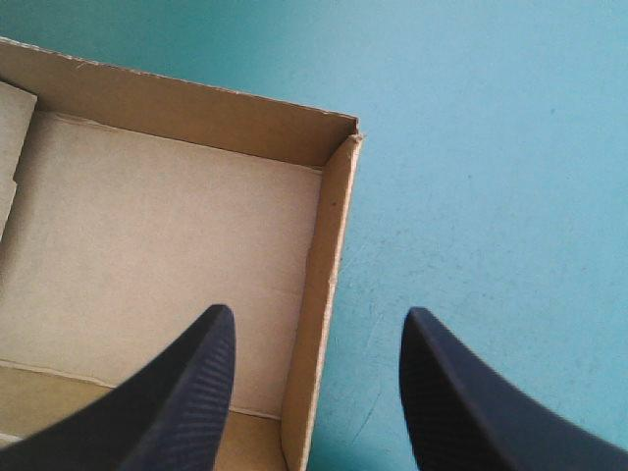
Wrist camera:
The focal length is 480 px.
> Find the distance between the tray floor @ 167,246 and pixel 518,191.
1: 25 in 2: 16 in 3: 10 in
3
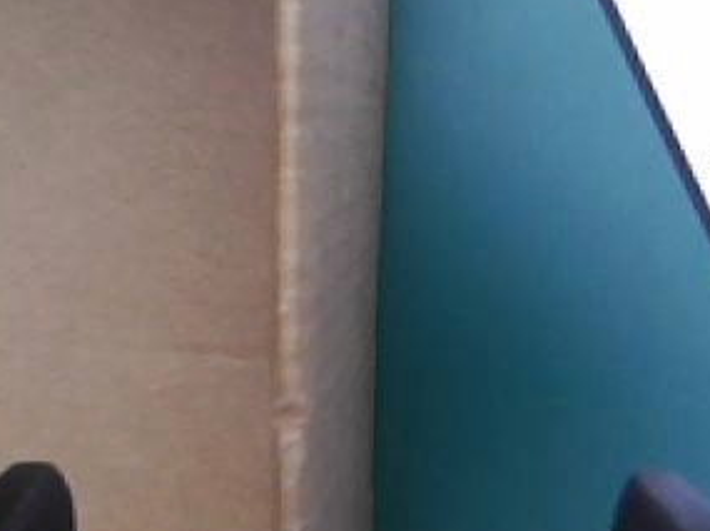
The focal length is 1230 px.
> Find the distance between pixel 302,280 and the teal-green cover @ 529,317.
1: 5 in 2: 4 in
2
